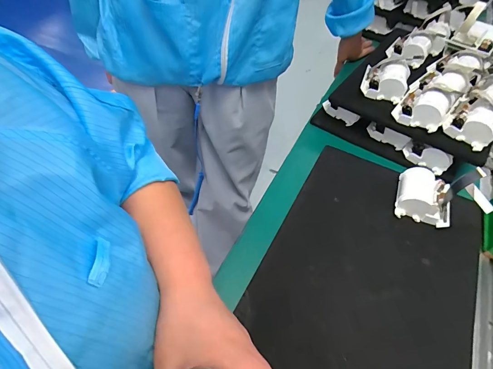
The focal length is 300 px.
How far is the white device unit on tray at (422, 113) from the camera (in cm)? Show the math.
Endpoints: (392, 110), (448, 110)
Actual size ~ 8.8 cm
Apparent size = 448 - 392 = 56 px
Depth = focal length * actual size / apparent size = 300 * 8.8 / 56 = 47.1 cm
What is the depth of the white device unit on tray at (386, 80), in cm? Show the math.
Endpoints: (360, 85), (407, 85)
Actual size ~ 8.1 cm
Apparent size = 407 - 360 = 47 px
Depth = focal length * actual size / apparent size = 300 * 8.1 / 47 = 51.7 cm
